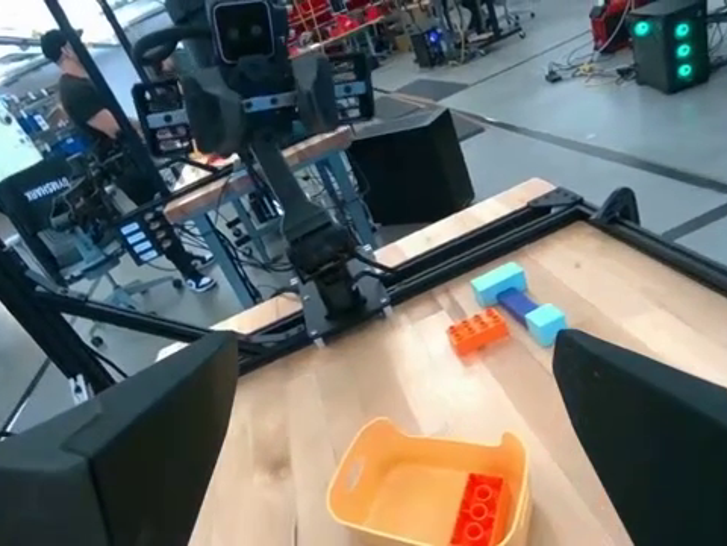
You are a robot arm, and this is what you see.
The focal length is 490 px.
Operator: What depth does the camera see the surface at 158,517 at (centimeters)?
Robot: 7.2 centimeters
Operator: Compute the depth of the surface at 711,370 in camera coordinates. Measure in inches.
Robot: 16.9 inches
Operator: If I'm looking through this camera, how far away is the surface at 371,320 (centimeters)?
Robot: 69.5 centimeters
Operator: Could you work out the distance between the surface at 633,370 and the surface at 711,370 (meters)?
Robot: 0.438 meters
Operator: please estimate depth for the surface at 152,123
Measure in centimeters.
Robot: 39.1 centimeters
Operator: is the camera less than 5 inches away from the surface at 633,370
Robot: yes
